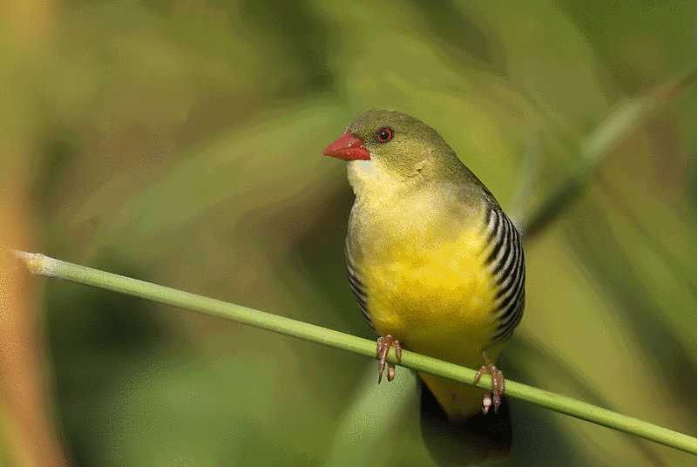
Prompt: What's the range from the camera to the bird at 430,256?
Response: About 0.24 m.

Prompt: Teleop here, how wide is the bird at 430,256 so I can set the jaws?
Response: About 0.04 m.

